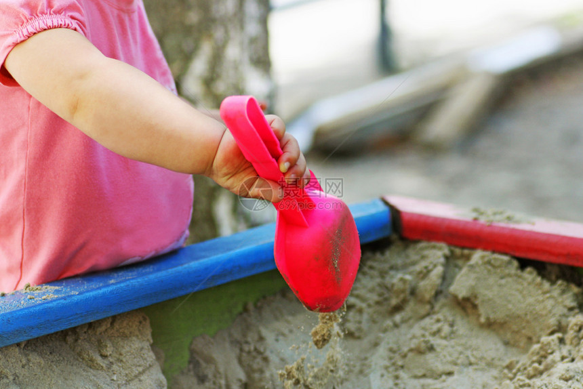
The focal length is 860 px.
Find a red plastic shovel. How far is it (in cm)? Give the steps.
Location: (299, 216)
Edge pixels: (236, 96), (342, 301)
Size in the image = √((342 − 236)² + (301 − 96)²) = 231 px
True size ≈ 20.2 cm
Distance from the camera = focal length × true size ÷ size in the image = 860 × 20.2 ÷ 231 = 75.2 cm
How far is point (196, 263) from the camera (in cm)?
84.9
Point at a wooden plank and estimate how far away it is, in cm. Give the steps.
Location: (459, 111)
Edge pixels: (422, 144), (498, 74)
Size in the image = √((498 − 422)² + (144 − 74)²) = 103 px
True size ≈ 29.4 cm
Distance from the camera = focal length × true size ÷ size in the image = 860 × 29.4 ÷ 103 = 245.5 cm
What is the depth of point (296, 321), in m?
0.919
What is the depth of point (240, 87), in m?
1.339
